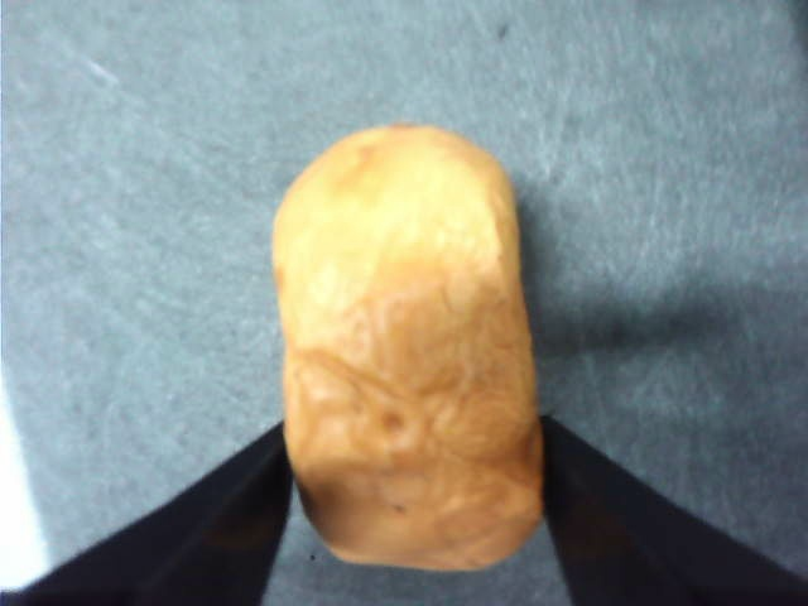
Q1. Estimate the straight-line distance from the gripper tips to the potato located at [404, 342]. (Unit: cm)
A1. 3.8

